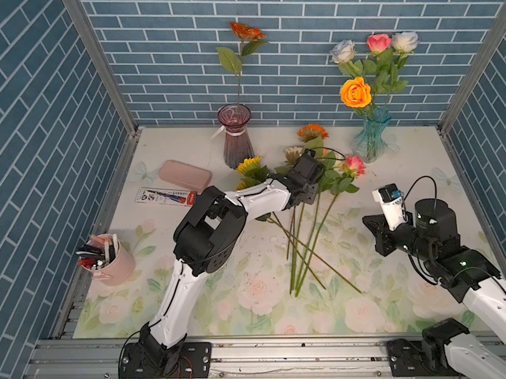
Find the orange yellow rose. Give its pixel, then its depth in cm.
(354, 92), 82.7 cm
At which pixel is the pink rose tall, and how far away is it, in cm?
(383, 69), 97.0 cm
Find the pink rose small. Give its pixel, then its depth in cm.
(354, 166), 107.2 cm
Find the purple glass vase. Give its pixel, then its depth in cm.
(235, 117), 101.1 cm
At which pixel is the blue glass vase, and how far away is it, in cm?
(369, 144), 108.3 cm
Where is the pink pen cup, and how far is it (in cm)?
(109, 259), 82.3 cm
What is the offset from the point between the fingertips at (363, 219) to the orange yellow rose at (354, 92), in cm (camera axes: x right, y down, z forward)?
-1.3, -31.2, 3.2
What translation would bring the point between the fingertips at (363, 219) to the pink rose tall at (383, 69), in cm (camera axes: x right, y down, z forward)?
10.4, -40.8, 17.5
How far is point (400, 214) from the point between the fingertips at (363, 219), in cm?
12.0
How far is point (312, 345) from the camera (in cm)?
78.7
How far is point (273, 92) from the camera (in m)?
1.146
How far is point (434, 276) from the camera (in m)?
0.584
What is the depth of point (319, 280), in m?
0.866
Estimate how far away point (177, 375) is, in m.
0.728
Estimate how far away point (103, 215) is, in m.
1.048
